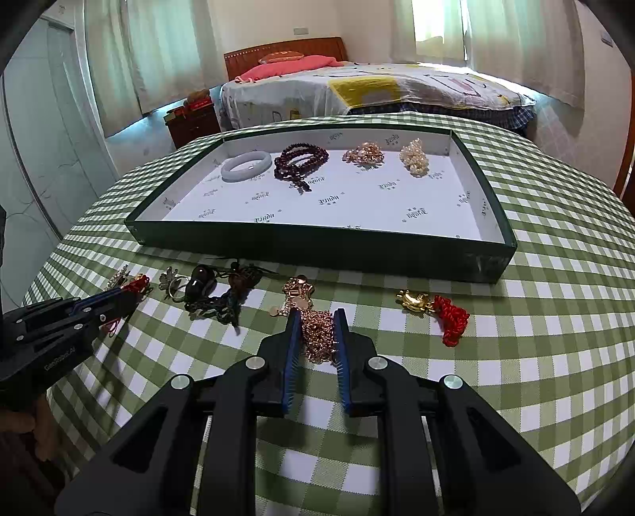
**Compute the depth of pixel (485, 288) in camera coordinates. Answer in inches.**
5.1 inches

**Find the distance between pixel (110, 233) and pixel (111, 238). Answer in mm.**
24 millimeters

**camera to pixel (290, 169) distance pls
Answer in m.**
0.252 meters

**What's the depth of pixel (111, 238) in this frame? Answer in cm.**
25.0 centimeters

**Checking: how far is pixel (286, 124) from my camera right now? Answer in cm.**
45.8 centimeters

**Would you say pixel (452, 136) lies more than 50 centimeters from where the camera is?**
Nope

